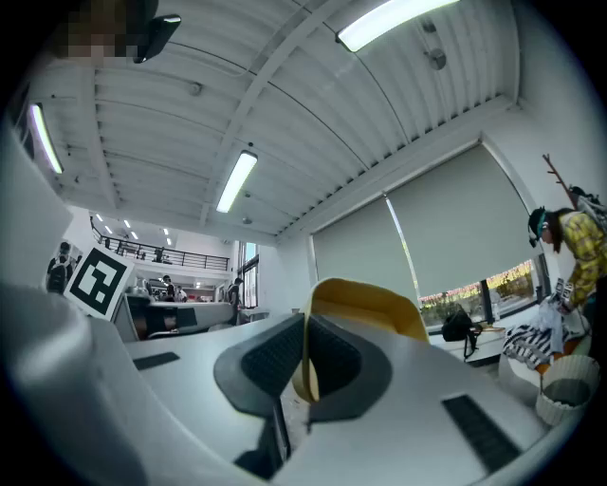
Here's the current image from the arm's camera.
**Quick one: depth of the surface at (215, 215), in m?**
The surface at (215, 215) sits about 2.608 m away.

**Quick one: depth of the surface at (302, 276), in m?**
The surface at (302, 276) sits about 2.934 m away.

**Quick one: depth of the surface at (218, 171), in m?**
The surface at (218, 171) sits about 1.595 m away.

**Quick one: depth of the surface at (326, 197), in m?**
The surface at (326, 197) sits about 2.642 m away.

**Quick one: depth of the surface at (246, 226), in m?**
The surface at (246, 226) sits about 3.211 m away.

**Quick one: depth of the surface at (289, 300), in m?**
The surface at (289, 300) sits about 3.089 m away.

